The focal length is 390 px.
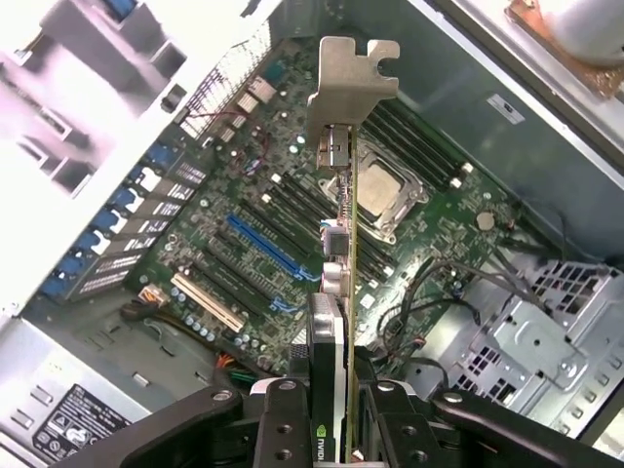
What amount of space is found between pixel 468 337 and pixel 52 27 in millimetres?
474

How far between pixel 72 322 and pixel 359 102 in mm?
272

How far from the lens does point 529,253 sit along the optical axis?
431 millimetres

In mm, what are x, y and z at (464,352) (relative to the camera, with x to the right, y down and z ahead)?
(172, 128, 429)

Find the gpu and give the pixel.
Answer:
(350, 195)

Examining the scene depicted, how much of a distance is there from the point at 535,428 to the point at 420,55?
0.30m

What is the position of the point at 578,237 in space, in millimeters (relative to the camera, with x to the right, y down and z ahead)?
(274, -1, 389)

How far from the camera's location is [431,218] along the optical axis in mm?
408

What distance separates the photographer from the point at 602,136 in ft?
0.85

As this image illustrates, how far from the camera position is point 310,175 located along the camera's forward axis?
0.40 meters

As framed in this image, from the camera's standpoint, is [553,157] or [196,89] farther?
[553,157]

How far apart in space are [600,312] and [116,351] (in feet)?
1.34

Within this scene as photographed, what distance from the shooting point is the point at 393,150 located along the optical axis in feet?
1.32

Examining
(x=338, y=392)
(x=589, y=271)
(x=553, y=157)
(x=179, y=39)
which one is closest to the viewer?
(x=338, y=392)

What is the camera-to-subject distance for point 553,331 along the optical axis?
335 mm

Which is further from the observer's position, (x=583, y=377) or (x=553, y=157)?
(x=583, y=377)

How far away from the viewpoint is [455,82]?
1.022 feet

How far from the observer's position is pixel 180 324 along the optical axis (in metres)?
0.39
